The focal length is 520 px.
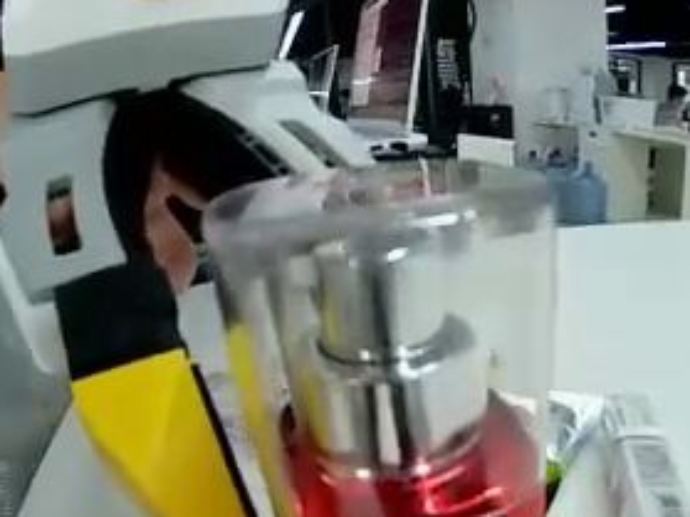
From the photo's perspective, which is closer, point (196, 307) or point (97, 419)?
point (97, 419)

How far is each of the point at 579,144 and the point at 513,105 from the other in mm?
862

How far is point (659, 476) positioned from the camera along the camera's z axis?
173 millimetres

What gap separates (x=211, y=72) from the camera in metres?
0.137

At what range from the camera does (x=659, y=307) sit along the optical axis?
0.402 m

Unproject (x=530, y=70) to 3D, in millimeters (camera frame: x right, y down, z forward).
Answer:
(1475, -1674, 4041)

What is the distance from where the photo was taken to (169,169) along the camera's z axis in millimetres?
148

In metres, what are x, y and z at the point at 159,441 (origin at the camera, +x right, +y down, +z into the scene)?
(-0.033, 0.029, 0.081)

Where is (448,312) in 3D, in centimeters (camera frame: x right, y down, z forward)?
(1.1, 0.6, 5.4)

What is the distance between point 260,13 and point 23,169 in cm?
7.0

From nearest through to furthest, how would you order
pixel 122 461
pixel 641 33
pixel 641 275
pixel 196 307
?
1. pixel 122 461
2. pixel 641 275
3. pixel 196 307
4. pixel 641 33

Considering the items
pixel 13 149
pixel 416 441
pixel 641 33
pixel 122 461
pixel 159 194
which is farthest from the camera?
pixel 641 33

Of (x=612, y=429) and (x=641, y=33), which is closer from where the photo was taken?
(x=612, y=429)

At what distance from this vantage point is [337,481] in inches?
2.31

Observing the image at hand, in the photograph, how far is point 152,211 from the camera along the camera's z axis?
0.161 metres

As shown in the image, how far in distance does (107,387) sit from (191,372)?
0.62 inches

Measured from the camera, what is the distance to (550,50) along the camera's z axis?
13.132 ft

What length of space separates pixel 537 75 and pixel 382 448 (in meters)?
4.582

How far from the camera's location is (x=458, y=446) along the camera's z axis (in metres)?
0.057

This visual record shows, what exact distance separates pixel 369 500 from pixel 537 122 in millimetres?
4355

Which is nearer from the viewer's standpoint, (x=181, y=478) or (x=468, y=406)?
(x=468, y=406)

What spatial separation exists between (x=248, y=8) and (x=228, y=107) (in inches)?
1.08

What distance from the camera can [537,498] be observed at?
0.062 meters
